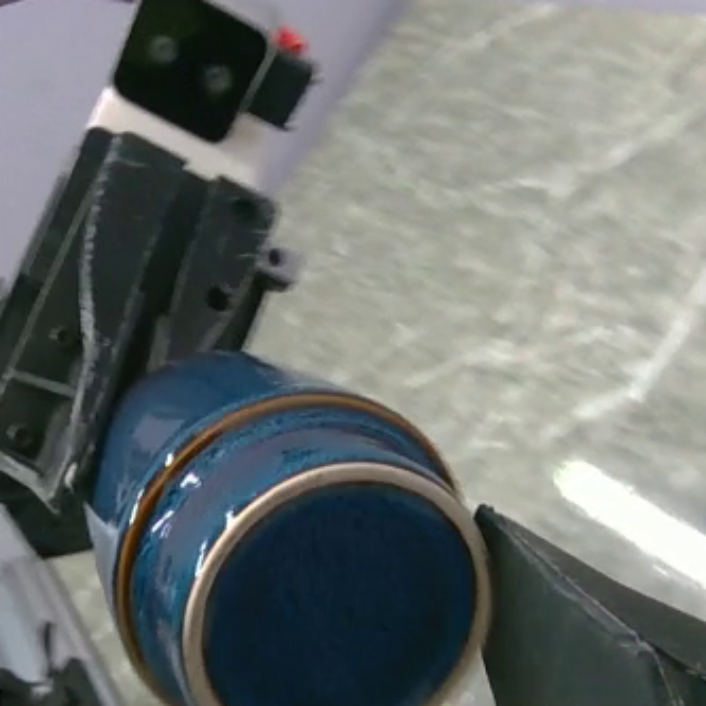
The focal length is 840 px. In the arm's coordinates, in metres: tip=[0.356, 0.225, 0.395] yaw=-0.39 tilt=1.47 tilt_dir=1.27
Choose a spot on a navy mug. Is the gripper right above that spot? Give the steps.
Navy mug: pixel (289, 550)
Where the gripper would land: (225, 526)
Error right in the picture ≈ 0.028 m
Error up in the picture ≈ -0.018 m
Picture right, in the arm's axes = (cos(yaw), sin(yaw)) = (cos(-0.39), sin(-0.39)) = (0.925, -0.380)
Picture up, in the arm's axes = (-sin(yaw), cos(yaw)) = (0.380, 0.925)
Move = error right · picture right + error up · picture up = 0.028 · (0.925, -0.380) + (-0.018) · (0.380, 0.925) = (0.019, -0.027) m
New position = tip + move = (0.356, 0.225) + (0.019, -0.027) = (0.375, 0.198) m
Length of the move = √(0.019² + (-0.027)²) = 0.033 m
Lined up (within 0.02 m)? 0.033 ≥ 0.02, so no
